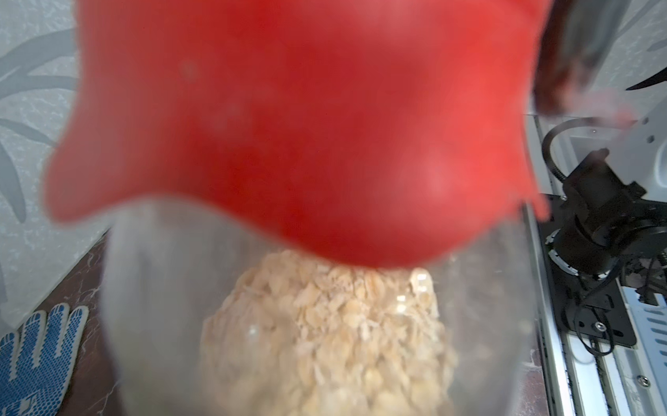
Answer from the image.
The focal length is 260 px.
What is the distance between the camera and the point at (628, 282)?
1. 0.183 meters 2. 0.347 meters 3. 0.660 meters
2
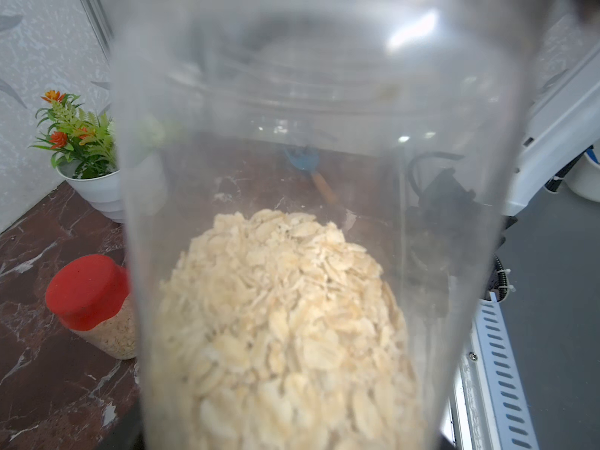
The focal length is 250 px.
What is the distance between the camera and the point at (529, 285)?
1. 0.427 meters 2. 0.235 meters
1
